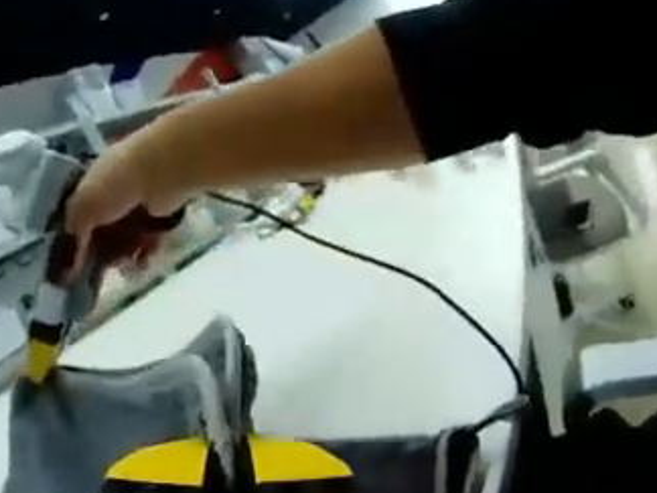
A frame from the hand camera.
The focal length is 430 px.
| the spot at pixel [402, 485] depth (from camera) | 0.201 metres |
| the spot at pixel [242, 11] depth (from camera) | 4.375 metres |
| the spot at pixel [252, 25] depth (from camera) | 4.914 metres |
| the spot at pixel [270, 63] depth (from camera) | 4.913 metres |
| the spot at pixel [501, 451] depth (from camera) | 0.202 metres |
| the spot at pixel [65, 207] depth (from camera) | 0.258 metres |
